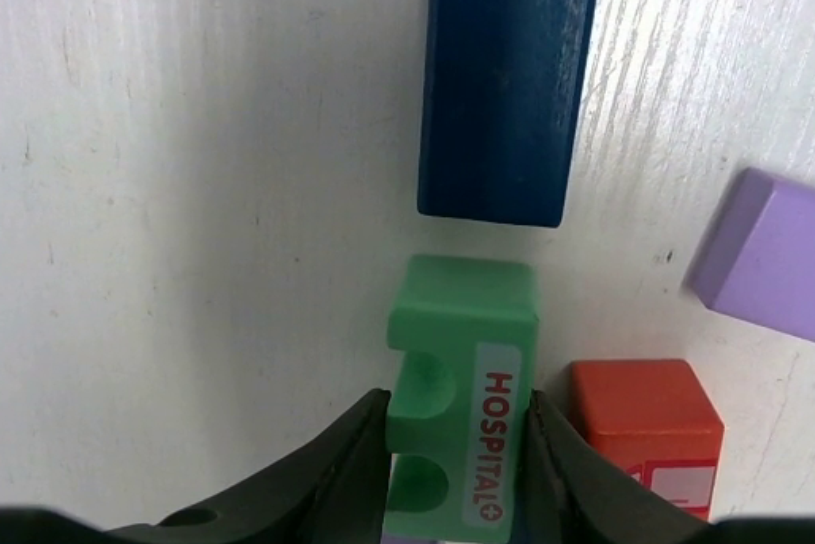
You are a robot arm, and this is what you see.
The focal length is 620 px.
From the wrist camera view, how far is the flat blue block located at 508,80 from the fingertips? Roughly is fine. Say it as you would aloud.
Three inches.

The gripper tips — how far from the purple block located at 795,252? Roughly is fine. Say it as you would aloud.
Three inches.

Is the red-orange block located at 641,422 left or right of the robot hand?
Right.

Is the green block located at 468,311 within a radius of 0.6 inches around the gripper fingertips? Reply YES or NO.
NO.

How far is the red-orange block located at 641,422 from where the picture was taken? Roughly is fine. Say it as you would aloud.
Five inches.

